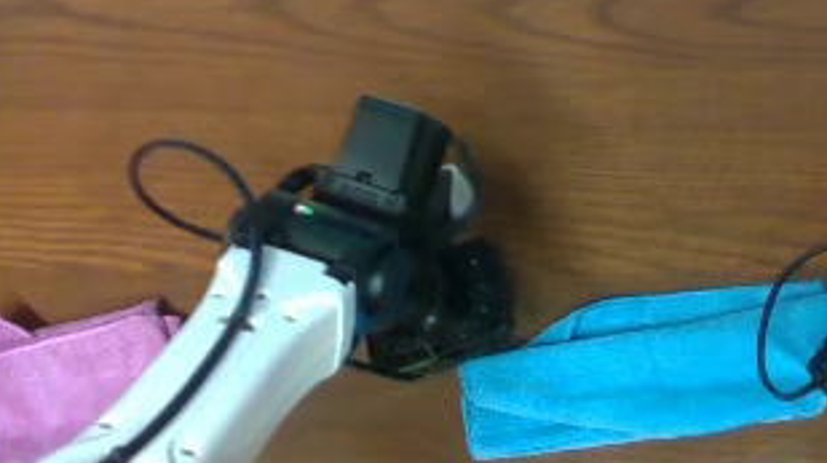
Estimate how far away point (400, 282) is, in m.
0.64
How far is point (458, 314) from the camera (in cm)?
75.3
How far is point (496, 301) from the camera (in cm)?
75.5
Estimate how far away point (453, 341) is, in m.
0.76
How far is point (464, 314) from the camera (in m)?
0.76
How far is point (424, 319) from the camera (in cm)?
72.6
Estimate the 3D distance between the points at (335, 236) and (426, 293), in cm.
12.3
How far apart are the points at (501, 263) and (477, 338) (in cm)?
5.0
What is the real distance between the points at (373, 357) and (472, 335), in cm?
7.4
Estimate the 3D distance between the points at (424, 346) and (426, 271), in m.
0.06
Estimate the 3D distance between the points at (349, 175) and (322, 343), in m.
0.13
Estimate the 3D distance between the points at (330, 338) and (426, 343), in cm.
17.4
